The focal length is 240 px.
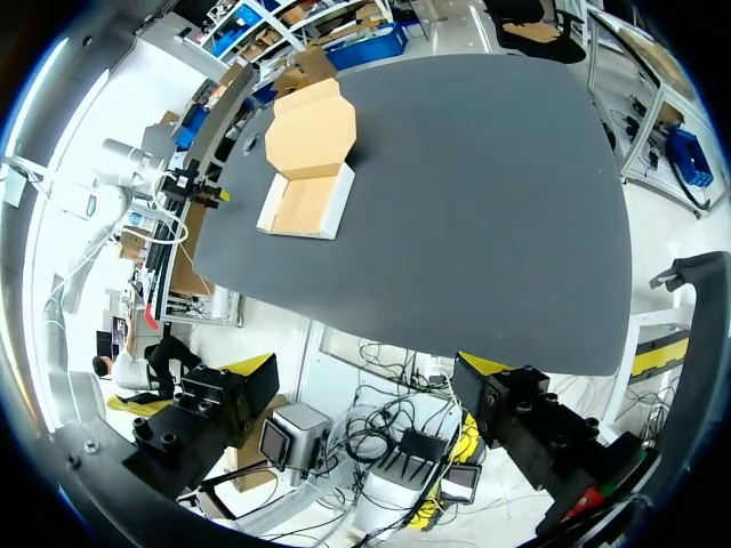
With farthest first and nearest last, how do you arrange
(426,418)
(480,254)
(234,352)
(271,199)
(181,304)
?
(181,304) > (234,352) > (426,418) > (271,199) > (480,254)

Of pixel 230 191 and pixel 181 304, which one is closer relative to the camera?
pixel 230 191

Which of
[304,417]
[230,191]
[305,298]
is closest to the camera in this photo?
[305,298]

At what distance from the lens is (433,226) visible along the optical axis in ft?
1.14

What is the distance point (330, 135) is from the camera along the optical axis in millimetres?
397

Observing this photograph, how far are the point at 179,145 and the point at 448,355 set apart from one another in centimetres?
276.3

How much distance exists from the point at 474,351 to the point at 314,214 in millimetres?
378

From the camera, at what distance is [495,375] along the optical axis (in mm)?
79

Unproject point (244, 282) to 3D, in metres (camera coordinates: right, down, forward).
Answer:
(-0.299, 0.019, 0.532)

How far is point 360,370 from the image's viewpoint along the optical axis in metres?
1.06

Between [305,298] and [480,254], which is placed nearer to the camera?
[480,254]

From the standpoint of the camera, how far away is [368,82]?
0.50 metres

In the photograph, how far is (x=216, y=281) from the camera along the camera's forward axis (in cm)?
60.7

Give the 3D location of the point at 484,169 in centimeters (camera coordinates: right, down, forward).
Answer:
(18.5, -16.6, 32.3)

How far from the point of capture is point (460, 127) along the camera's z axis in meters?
0.35

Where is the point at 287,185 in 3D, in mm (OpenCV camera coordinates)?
(-195, -215, 532)

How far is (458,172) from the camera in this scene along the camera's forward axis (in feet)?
1.12

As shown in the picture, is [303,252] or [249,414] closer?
[249,414]

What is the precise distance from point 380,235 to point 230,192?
0.62 metres

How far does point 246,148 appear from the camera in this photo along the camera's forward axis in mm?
694

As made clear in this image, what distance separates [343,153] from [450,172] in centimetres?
19.6

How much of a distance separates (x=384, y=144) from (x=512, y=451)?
0.48 metres

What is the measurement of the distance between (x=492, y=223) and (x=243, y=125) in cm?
314.6
